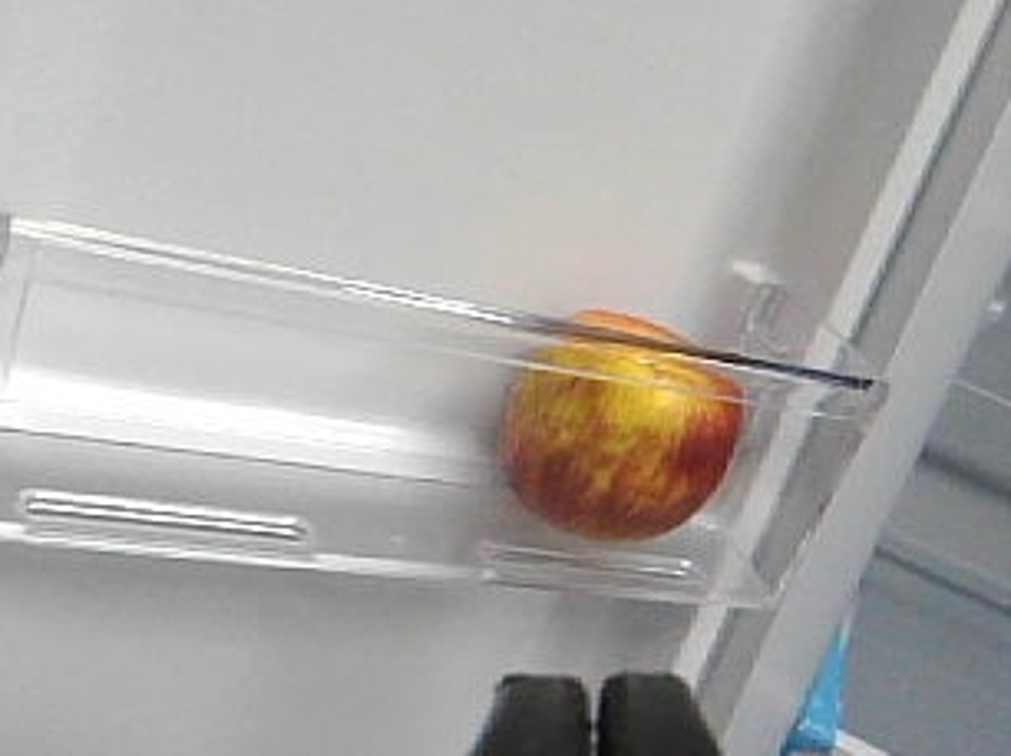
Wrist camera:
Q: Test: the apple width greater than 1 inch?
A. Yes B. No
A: A
